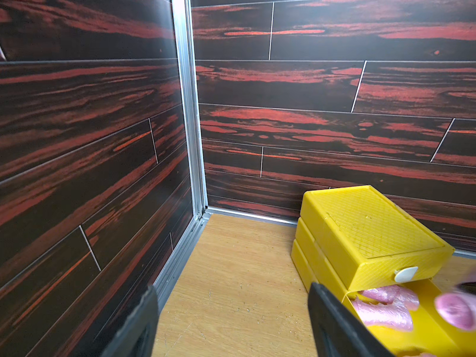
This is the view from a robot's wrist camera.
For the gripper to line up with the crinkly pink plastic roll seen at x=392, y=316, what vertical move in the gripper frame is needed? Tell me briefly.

Should be 0.275 metres down.

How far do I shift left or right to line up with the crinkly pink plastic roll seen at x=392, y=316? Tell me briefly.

From here, 0.290 metres right.

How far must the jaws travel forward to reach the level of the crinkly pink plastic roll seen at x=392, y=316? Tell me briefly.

0.152 metres more.

